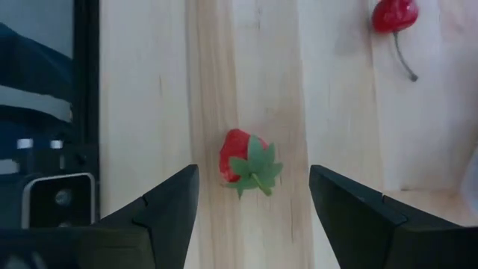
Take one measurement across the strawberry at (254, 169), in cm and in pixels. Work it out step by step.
True size ≈ 3.4 cm
Endpoints: (219, 155), (274, 178)
Size in pixels = √((274 − 219)² + (178 − 155)²) = 60 px
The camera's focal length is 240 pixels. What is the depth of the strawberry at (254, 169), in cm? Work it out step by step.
Depth = focal length × true size / size in pixels = 240 × 3.4 / 60 = 13.6 cm
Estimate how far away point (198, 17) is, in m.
0.166
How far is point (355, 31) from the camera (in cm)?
15.7
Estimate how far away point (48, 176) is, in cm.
12.5
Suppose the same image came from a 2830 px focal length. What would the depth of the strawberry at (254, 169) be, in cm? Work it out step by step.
Depth = focal length × true size / size in pixels = 2830 × 3.4 / 60 = 160.4 cm
